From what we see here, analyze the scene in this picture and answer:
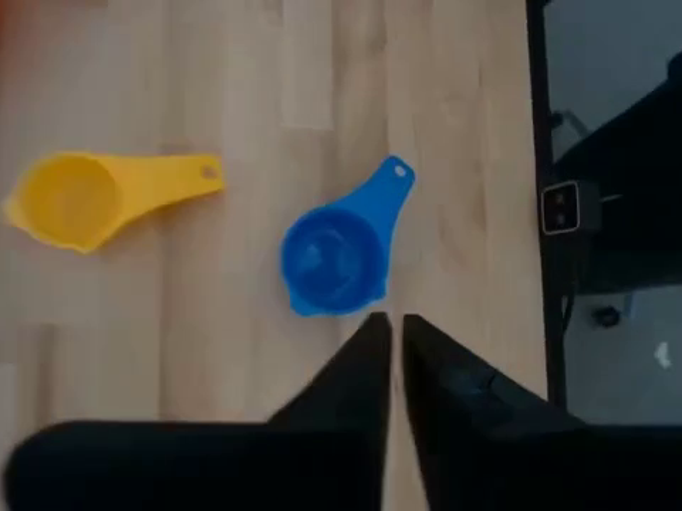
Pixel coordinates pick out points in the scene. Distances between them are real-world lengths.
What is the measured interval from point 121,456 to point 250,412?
13.57 inches

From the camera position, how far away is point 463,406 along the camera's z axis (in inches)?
2.52

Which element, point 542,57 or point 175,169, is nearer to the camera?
point 175,169

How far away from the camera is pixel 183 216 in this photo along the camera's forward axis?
14.27 inches

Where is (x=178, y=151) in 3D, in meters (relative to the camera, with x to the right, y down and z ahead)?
(-0.127, -0.082, 0.366)

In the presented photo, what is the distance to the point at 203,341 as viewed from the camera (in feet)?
1.170

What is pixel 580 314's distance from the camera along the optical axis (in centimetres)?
42.8

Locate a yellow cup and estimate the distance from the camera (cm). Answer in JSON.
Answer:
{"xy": [95, 196], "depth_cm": 34.0}

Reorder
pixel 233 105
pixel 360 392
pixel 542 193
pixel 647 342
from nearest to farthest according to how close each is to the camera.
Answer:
pixel 360 392 → pixel 233 105 → pixel 542 193 → pixel 647 342

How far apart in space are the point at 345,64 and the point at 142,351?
288 millimetres

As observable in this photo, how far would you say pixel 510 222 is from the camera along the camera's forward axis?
0.423 metres

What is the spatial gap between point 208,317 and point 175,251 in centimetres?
5.6

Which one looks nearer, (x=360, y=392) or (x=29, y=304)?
(x=360, y=392)

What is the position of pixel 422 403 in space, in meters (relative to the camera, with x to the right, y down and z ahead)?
(0.016, 0.028, 0.087)

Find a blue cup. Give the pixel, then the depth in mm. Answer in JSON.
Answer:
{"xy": [333, 259], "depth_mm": 376}

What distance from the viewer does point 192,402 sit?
0.350 meters

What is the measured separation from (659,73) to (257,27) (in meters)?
1.696

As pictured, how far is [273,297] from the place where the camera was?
1.218 feet

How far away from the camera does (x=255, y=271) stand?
0.370m
